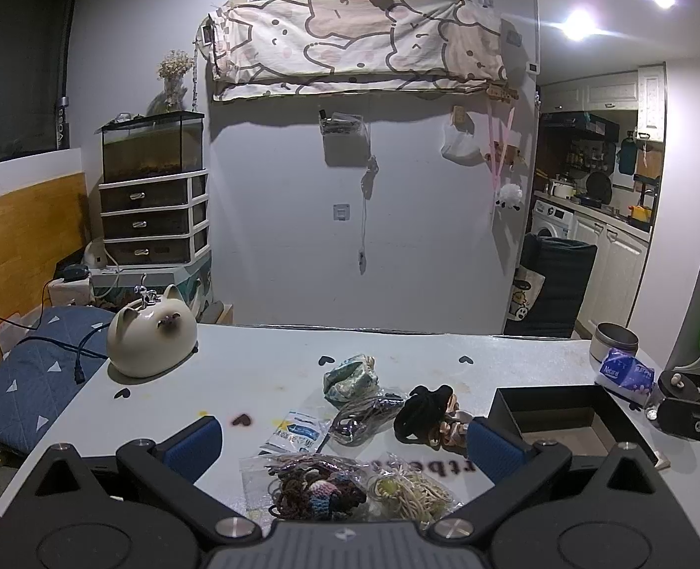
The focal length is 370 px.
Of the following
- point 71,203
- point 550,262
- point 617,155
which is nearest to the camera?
point 71,203

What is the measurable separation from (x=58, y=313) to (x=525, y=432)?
1.185m

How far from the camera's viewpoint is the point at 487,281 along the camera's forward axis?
4.442ft

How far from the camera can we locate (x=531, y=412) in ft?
1.578

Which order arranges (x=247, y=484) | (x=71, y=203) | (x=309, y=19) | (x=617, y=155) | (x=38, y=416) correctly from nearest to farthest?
(x=247, y=484) < (x=38, y=416) < (x=309, y=19) < (x=71, y=203) < (x=617, y=155)

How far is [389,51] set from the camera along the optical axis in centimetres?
103.3

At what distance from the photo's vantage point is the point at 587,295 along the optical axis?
2.290 m

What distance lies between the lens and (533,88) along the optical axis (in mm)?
1078

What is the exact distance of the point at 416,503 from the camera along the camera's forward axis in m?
0.321

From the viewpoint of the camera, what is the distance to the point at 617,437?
40.5cm

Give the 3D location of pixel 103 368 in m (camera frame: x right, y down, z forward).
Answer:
(-0.454, 0.141, 0.559)

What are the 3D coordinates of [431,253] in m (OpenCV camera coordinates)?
(0.293, -0.115, 1.320)

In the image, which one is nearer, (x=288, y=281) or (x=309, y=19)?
(x=309, y=19)

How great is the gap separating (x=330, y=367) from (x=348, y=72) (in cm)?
93.5

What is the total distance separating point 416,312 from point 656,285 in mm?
1469

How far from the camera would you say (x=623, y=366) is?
21.64 inches

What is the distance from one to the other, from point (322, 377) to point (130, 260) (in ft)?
2.808

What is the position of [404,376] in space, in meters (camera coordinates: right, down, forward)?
(0.093, 0.154, 0.606)

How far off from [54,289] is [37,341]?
32.7 centimetres

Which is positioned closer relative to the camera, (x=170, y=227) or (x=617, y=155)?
(x=170, y=227)

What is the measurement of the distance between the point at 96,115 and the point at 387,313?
1.417m

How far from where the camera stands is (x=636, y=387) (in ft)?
1.691
